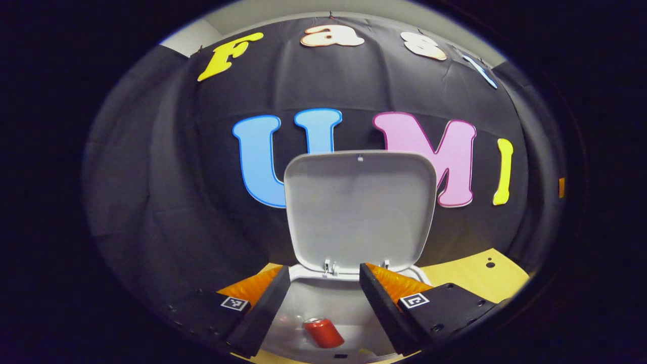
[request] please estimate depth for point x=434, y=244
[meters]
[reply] 0.443 m
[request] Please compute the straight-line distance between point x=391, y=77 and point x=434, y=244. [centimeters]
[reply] 63.5 cm
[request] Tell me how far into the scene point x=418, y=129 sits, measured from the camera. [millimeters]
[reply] 356 mm
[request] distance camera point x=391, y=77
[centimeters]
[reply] 32.7 cm
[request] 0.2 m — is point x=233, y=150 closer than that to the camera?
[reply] no
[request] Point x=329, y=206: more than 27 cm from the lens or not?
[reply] no
